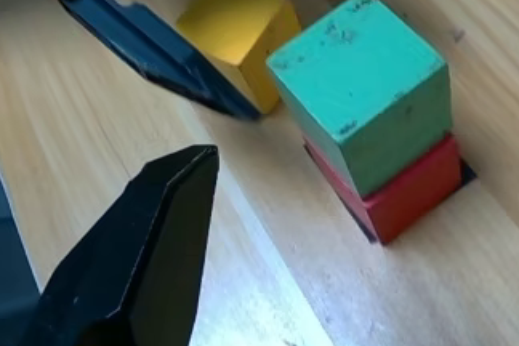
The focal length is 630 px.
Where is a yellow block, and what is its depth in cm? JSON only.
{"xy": [241, 20], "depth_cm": 26.0}
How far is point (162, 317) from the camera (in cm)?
9.2
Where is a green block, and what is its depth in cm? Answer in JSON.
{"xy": [364, 87], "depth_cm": 18.2}
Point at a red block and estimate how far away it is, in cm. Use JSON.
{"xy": [433, 178], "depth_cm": 22.6}
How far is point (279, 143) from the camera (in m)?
0.28
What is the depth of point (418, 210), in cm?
23.7
